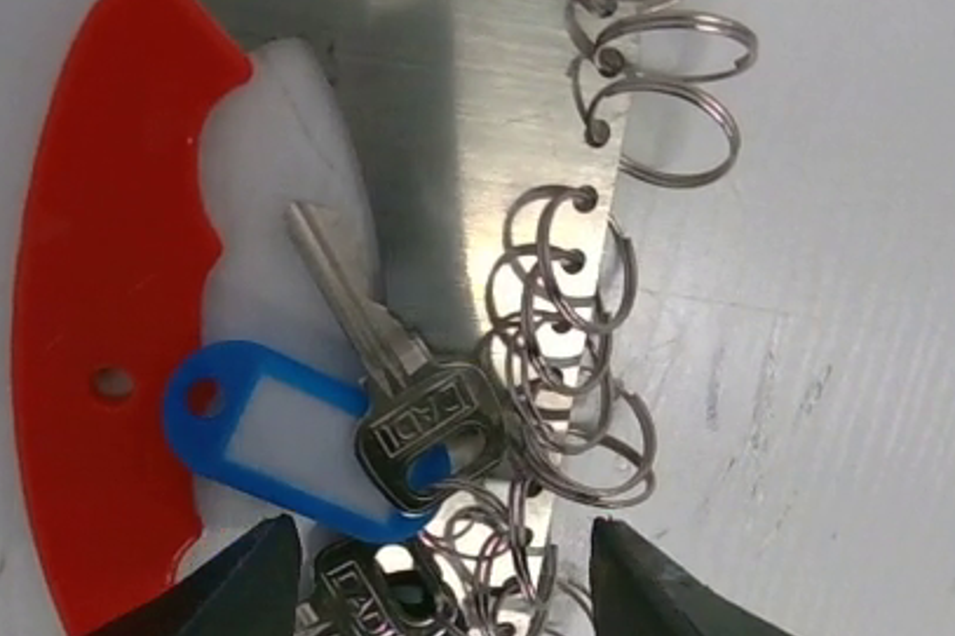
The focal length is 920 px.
If the blue tag seen at column 259, row 440 were pulled directly toward the bright red curved tag seen at column 95, row 320, would it move to the left or right in the image? Left.
For the quickest grab of the bright red curved tag seen at column 95, row 320, should the gripper parked at the left or right edge of the picture be used? Left.
A vertical line starts at the photo's centre and slides sideways. To cross the blue tag seen at column 259, row 440 before reaching a side edge, which way should it slide, left or right? Left.
In a coordinate system for this image where y increases upward, would the bright red curved tag seen at column 95, row 320 get a higher y value than the blue tag seen at column 259, row 440? Yes.
